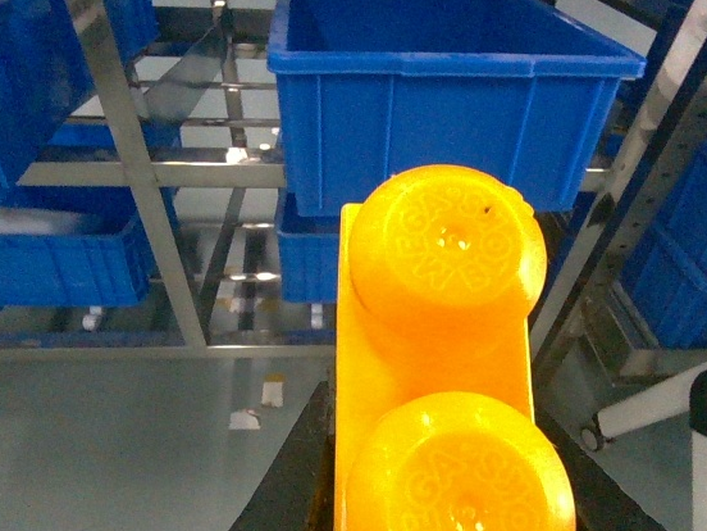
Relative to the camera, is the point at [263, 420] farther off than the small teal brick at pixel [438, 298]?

Not in this picture

the depth at the point at [272, 490]? Round it. Don't use digits.

Seven centimetres

How far does the camera sit from the yellow brick at pixel [443, 404]? Round it. Don't use digits.

Six centimetres

Let me know whether the point at [692, 250] is farther from the camera than 170 centimetres.

Nope

